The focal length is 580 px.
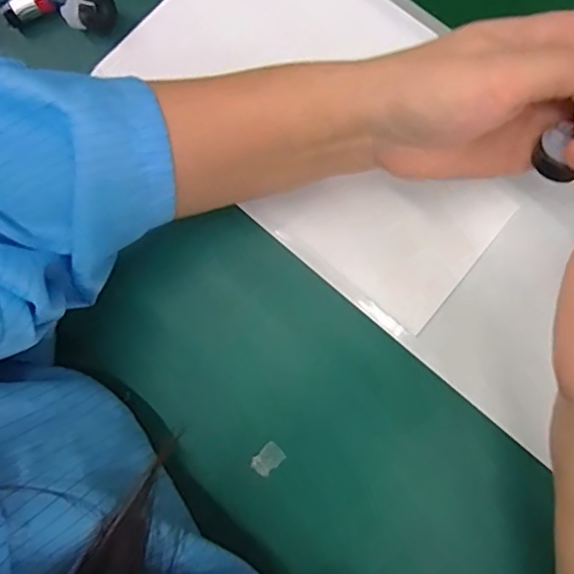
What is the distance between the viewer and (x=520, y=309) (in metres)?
0.29

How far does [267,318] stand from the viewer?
32.5 cm

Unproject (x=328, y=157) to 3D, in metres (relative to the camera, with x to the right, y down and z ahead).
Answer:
(0.019, -0.058, 0.250)

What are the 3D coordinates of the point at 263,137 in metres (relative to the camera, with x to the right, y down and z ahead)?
(-0.009, -0.064, 0.245)

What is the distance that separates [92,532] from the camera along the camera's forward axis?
227mm

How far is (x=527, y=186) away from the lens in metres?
0.29

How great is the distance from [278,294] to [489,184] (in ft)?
0.42

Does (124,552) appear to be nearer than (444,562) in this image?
Yes

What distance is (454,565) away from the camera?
0.30 metres

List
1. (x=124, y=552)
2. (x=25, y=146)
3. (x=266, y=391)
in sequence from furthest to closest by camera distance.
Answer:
(x=266, y=391) → (x=25, y=146) → (x=124, y=552)

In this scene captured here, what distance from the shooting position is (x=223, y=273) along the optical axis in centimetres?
32.3

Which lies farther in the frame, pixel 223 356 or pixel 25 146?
pixel 223 356

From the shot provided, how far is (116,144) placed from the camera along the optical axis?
9.54 inches

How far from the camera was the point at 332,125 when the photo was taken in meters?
0.23

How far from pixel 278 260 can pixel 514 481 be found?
16.6 cm

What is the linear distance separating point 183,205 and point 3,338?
0.09m

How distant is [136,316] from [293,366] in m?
0.09

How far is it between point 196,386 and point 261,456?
54mm

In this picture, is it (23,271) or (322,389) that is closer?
(23,271)

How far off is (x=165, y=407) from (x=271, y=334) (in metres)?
0.07

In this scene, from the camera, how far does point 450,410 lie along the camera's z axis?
30.3 centimetres

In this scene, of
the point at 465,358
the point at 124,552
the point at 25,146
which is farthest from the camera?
the point at 465,358

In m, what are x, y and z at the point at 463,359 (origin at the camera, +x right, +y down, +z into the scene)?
(0.092, 0.037, 0.294)
